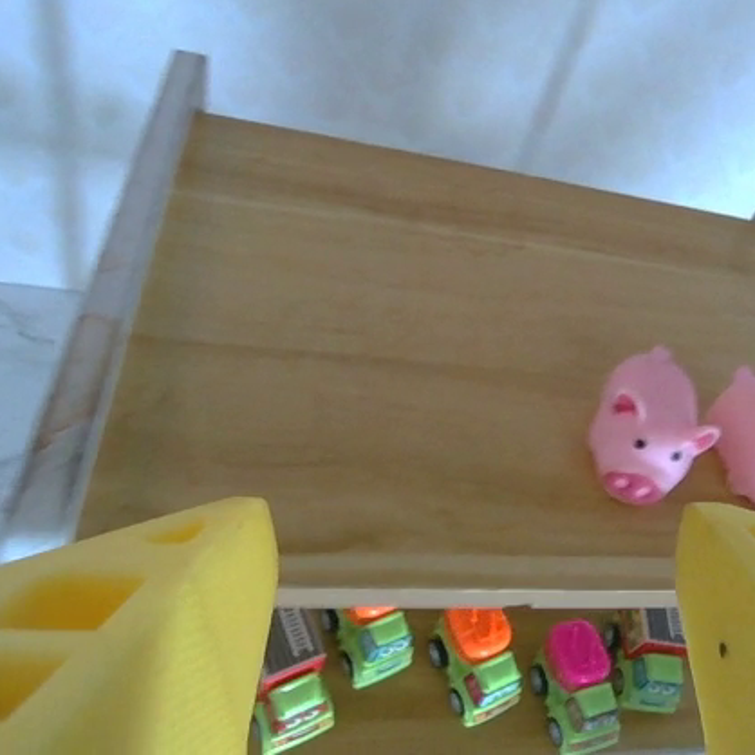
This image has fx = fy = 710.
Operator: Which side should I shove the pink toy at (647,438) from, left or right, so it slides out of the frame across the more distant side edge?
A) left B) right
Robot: B
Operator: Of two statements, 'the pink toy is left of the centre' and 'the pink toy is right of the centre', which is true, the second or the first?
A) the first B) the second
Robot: B
